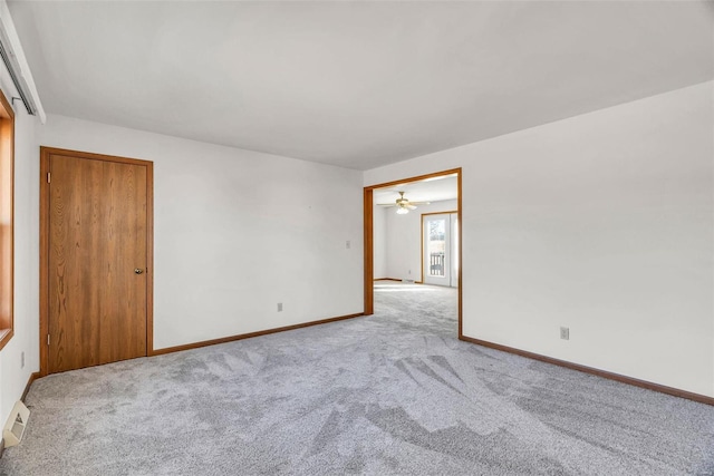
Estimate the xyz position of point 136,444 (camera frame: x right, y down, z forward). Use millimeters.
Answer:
(-1336, 1252, 2074)

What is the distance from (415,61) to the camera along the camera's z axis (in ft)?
7.39

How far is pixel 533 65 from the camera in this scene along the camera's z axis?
2.31 metres

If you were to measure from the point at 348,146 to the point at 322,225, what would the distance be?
1423 millimetres

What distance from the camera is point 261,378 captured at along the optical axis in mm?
3064

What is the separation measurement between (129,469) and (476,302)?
3.53m

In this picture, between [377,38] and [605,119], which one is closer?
[377,38]

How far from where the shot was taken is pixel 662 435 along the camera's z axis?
2.17 metres

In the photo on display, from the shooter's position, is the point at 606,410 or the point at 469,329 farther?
the point at 469,329

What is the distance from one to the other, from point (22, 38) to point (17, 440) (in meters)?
2.38

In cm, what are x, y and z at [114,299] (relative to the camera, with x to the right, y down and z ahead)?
(-248, 63, 350)

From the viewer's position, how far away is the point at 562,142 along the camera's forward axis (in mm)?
3381

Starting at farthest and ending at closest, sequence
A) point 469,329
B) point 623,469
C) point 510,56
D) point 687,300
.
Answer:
point 469,329 → point 687,300 → point 510,56 → point 623,469

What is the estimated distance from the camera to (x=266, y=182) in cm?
461

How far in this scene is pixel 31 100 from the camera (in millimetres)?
2412

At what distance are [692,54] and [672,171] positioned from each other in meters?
0.95

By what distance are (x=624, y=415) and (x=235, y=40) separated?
11.7 ft

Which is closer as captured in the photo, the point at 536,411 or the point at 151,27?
the point at 151,27

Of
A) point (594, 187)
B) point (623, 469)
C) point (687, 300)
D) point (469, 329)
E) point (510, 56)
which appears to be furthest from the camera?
point (469, 329)

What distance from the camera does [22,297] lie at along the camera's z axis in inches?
107

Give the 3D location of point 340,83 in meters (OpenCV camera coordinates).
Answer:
(-0.12, -1.16, 2.55)

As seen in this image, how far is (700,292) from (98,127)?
18.1ft

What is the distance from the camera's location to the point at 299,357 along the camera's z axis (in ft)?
11.9
